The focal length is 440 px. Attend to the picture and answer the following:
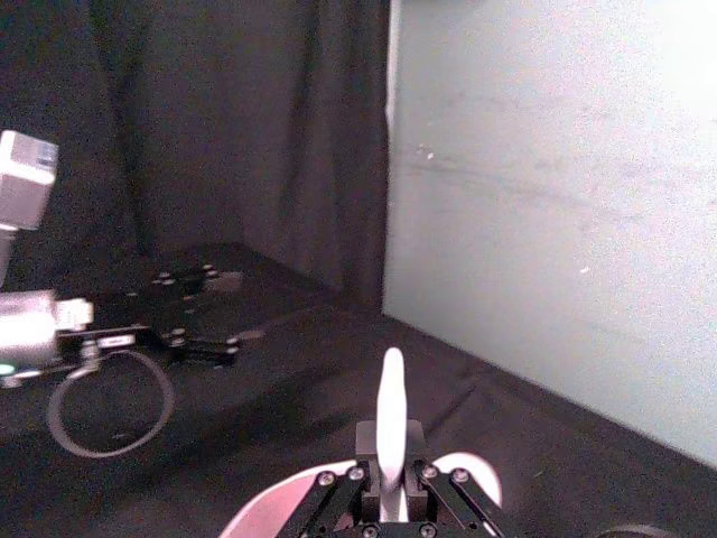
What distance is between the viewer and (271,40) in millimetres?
780

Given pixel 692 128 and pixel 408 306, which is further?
pixel 408 306

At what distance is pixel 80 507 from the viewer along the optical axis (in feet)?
1.109

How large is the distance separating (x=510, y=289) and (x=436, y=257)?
17.0cm

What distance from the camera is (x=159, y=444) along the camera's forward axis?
0.399 metres

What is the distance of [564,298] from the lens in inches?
30.03

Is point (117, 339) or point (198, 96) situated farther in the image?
point (198, 96)

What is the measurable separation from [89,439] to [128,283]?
370 mm

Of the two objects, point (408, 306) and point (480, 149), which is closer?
point (480, 149)

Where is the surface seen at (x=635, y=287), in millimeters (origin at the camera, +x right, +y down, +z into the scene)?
(432, 27, 681)

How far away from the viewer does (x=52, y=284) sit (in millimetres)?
707

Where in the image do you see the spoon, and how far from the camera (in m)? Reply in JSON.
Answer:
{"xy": [391, 420], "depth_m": 0.143}

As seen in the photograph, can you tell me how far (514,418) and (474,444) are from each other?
6.0 centimetres

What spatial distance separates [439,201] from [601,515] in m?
0.638

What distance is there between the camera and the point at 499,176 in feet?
2.593

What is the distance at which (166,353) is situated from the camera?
36.3 centimetres

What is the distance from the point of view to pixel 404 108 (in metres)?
0.893

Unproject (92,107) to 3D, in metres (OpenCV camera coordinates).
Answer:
(-0.412, -0.253, 0.678)
